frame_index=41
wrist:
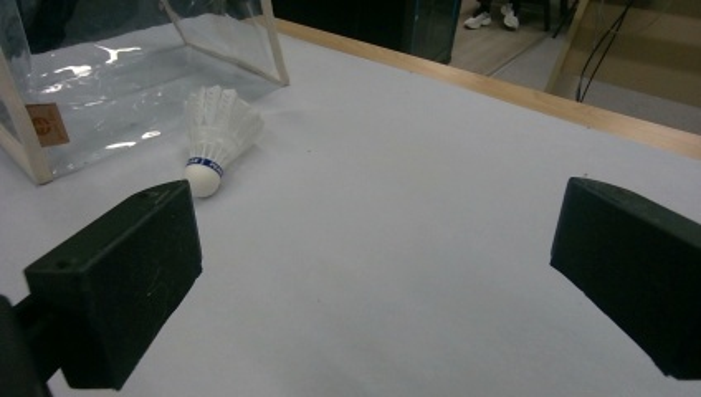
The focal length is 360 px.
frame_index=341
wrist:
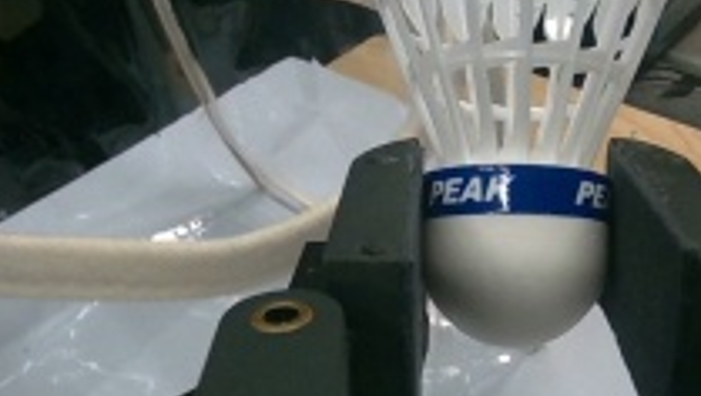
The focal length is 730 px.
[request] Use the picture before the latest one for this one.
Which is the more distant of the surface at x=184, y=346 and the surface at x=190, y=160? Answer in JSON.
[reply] {"estimate": "surface at x=190, y=160"}
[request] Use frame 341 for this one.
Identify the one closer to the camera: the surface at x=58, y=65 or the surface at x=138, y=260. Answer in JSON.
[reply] {"estimate": "surface at x=138, y=260"}
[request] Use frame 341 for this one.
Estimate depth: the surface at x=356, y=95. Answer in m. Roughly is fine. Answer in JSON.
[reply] {"estimate_m": 0.52}
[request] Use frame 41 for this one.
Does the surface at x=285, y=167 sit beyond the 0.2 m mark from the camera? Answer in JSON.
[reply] {"estimate": true}
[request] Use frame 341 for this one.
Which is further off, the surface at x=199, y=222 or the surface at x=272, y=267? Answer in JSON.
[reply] {"estimate": "surface at x=199, y=222"}
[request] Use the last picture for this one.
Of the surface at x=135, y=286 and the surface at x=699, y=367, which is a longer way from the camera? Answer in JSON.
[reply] {"estimate": "surface at x=135, y=286"}
